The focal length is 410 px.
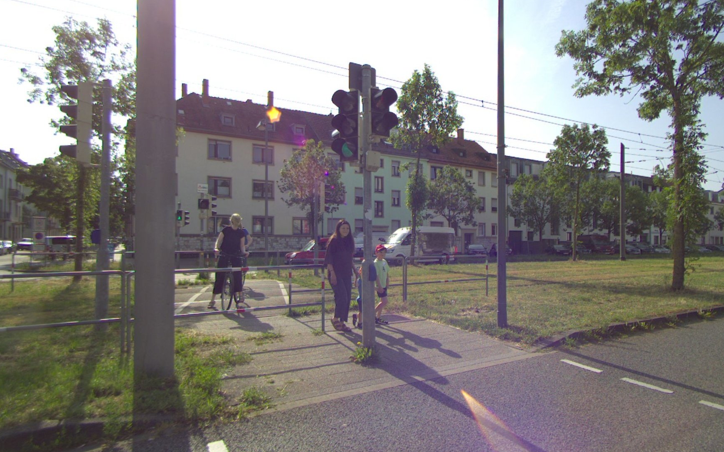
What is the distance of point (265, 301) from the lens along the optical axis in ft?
27.6

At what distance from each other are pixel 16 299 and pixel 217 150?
33.1 meters

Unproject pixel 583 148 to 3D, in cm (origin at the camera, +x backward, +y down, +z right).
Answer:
(-2542, -466, 1379)

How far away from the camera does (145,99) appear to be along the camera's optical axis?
3899mm

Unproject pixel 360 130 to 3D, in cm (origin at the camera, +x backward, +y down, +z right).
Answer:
(-498, -111, -1)

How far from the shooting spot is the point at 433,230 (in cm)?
2716

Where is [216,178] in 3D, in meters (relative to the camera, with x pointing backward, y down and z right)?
(-39.25, -4.36, -13.91)

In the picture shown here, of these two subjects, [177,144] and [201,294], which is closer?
[201,294]

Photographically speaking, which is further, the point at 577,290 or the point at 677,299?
the point at 577,290

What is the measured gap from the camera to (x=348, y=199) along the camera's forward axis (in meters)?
41.8

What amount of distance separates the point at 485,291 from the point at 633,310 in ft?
11.0

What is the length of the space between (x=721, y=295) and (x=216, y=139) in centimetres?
3454

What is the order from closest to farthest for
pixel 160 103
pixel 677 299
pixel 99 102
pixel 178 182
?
1. pixel 160 103
2. pixel 99 102
3. pixel 677 299
4. pixel 178 182

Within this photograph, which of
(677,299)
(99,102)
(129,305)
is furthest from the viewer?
(677,299)

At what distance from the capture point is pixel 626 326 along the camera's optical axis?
6.46m

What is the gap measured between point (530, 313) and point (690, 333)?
229cm

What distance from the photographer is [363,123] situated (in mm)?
5044

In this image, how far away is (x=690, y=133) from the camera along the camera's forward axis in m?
10.1

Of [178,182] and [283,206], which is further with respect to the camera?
[283,206]

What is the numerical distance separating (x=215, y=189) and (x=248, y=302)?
2945 centimetres

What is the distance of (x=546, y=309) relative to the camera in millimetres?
7375

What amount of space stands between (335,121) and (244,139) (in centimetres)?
3377

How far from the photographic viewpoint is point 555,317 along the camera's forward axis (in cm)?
654
